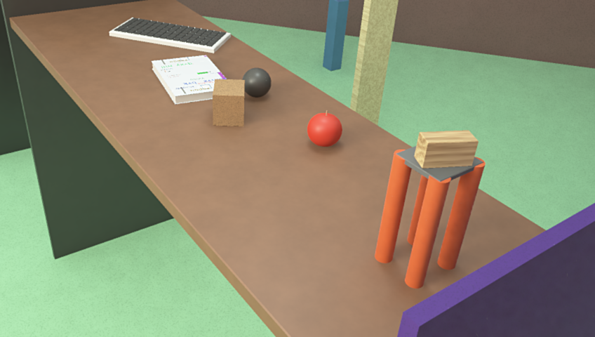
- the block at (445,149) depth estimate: 75 cm
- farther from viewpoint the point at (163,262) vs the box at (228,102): the point at (163,262)
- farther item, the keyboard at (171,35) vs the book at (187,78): the keyboard
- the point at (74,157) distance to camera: 197 cm
